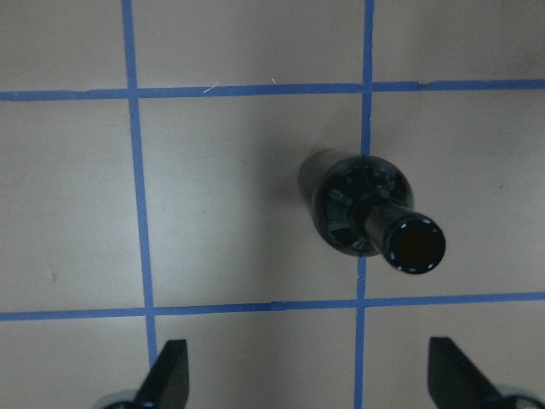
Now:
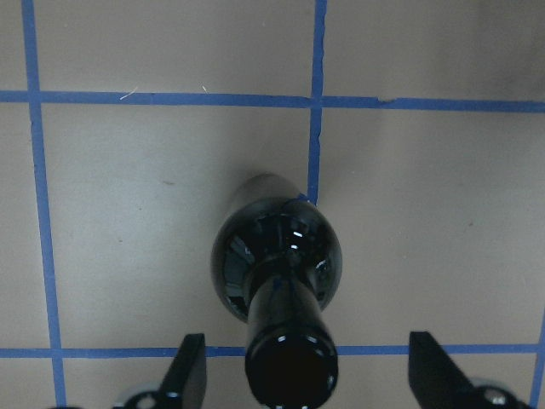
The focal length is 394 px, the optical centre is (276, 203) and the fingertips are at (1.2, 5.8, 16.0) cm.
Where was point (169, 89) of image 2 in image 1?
[244, 82]
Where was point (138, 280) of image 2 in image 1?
[220, 245]
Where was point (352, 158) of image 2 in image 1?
[398, 133]
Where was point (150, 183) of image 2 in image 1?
[228, 162]
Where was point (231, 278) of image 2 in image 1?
[332, 217]
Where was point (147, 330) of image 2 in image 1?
[228, 288]
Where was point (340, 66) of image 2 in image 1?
[386, 57]
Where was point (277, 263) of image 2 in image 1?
[371, 199]
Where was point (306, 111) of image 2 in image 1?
[359, 95]
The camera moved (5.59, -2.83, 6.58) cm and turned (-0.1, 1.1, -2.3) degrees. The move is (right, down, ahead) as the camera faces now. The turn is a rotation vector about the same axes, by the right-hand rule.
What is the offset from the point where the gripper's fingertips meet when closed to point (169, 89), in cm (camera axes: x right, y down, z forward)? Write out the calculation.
Same point in image 1: (244, 82)
Lens distortion: small
With the camera's turn undone = (244, 82) rotated by (0.1, -1.1, 2.3) degrees = (241, 80)
Disparity in x = 241 - 169 = 72 px
Pixels from centre = 241 - 276 = -35 px
Depth = (focal length * move right - pixels from centre * move ahead) / disparity = (394 * 5.59 - (-35) * 6.58) / 72 = (2202.46 - (-230.3)) / 72 = 2432.76 / 72 = 33.8 cm
Right of the camera = (x - centre x) * depth / focal length = (169 - 276) * 33.8 / 394 = -9.2 cm
Down from the camera = (y - centre y) * depth / focal length = (89 - 203) * 33.8 / 394 = -9.8 cm
From the fingertips = (right, down, depth) - fingertips = (-9.2, -9.8, 33.8) - (1.2, 5.8, 16.0) = (-10.4, -15.6, 17.8) cm
Would the fingertips close on that exact spot? no
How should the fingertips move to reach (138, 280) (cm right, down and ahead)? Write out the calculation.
Same point in image 1: (220, 245)
Lens distortion: small
With the camera's turn undone = (220, 245) rotated by (0.1, -1.1, 2.3) degrees = (211, 242)
Disparity in x = 211 - 138 = 73 px
Pixels from centre = 211 - 276 = -65 px
Depth = (focal length * move right - pixels from centre * move ahead) / disparity = (394 * 5.59 - (-65) * 6.58) / 73 = (2202.46 - (-427.7)) / 73 = 2630.16 / 73 = 36.0 cm
Right of the camera = (x - centre x) * depth / focal length = (138 - 276) * 36.0 / 394 = -12.6 cm
Down from the camera = (y - centre y) * depth / focal length = (280 - 203) * 36.0 / 394 = 7.0 cm
From the fingertips = (right, down, depth) - fingertips = (-12.6, 7.0, 36.0) - (1.2, 5.8, 16.0) = (-13.8, 1.2, 20.0) cm
Would the fingertips close on that exact spot? no
